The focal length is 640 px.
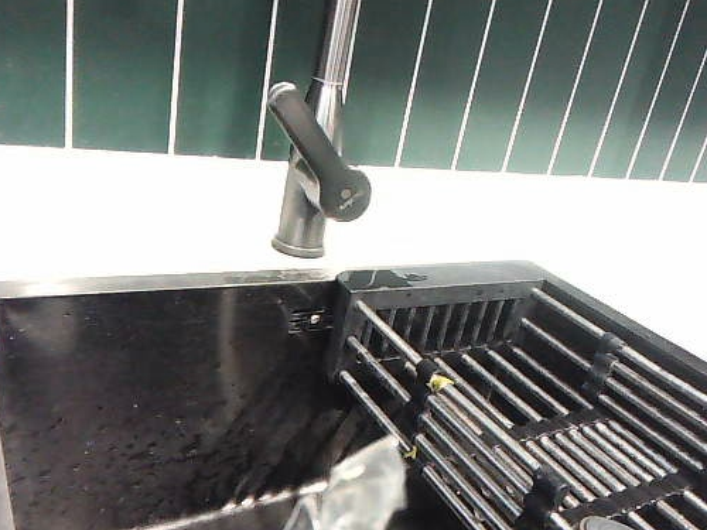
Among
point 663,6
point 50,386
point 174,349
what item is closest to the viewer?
point 50,386

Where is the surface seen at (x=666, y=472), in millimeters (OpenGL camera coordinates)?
(230, -153, -461)

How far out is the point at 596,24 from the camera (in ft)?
2.366

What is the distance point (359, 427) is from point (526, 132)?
392 millimetres

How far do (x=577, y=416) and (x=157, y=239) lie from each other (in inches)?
14.64

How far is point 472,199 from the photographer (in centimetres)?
71.9

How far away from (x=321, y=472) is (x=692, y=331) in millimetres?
351

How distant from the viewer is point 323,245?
1.803 ft

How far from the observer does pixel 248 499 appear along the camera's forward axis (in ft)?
1.769

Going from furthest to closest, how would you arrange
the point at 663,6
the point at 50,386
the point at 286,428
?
the point at 663,6
the point at 286,428
the point at 50,386

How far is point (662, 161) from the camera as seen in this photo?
34.88 inches

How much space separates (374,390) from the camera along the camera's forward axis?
1.644ft

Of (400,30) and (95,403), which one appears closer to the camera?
(95,403)

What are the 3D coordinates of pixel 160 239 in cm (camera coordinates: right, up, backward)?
(-15.9, 2.1, -53.8)

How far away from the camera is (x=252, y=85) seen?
555 millimetres

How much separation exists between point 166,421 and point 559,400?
32.1 cm

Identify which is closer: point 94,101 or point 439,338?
point 94,101

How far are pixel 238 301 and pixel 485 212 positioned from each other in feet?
1.217

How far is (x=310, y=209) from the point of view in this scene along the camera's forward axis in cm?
52.3

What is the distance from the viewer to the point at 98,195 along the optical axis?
20.56 inches

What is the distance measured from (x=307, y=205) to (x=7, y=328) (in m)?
0.230

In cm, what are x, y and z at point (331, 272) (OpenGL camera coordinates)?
(-1.7, -0.6, -51.4)

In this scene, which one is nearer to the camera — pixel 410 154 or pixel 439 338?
pixel 439 338
